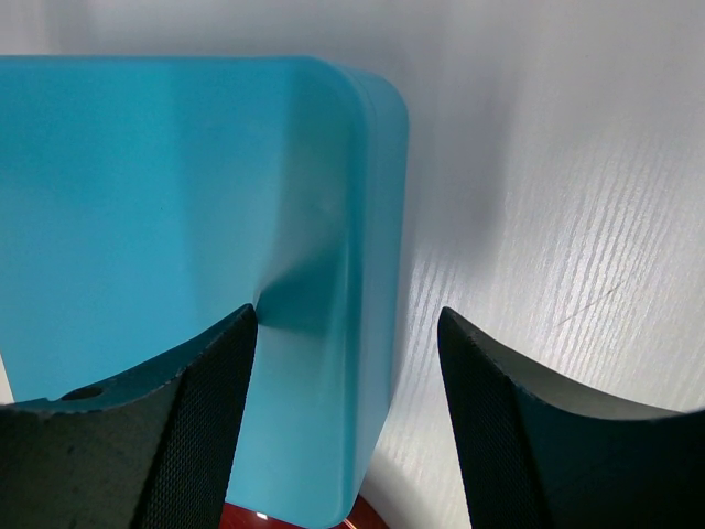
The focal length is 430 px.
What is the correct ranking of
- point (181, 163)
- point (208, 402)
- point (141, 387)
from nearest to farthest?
point (141, 387) → point (208, 402) → point (181, 163)

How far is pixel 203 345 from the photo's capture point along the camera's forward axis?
10.3 cm

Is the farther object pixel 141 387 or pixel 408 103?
pixel 408 103

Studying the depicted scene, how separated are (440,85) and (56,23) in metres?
0.193

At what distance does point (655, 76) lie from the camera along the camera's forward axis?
14.7 cm

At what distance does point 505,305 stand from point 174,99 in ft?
0.498

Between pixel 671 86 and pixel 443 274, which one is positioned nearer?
pixel 671 86

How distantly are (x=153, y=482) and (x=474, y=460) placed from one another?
7.2 centimetres

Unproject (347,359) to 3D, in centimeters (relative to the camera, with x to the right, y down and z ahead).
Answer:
(-0.2, 3.2, 14.6)

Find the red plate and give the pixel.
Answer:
[364, 518]

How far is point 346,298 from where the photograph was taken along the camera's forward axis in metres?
0.138

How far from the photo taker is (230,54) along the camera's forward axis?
19.0 cm

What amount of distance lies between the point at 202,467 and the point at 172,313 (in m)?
0.080

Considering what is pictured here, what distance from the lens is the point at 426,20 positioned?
16.3 cm

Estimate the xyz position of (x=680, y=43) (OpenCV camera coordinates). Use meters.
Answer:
(0.109, -0.074, 0.143)

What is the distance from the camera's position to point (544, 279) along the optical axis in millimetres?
181

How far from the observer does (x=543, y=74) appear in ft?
0.516

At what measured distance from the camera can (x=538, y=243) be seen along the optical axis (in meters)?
0.177
